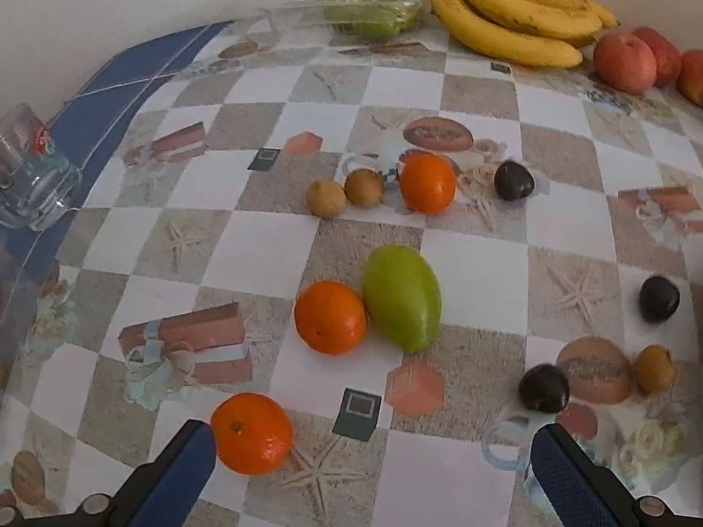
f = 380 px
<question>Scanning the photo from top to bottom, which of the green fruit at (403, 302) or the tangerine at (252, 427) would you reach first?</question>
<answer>the green fruit</answer>
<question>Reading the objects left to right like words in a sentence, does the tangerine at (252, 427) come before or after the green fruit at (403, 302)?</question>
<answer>before</answer>
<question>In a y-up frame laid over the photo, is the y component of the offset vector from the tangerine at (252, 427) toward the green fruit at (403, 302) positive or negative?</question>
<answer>positive</answer>
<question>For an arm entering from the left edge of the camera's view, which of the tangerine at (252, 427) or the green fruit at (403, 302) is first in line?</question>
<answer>the tangerine</answer>
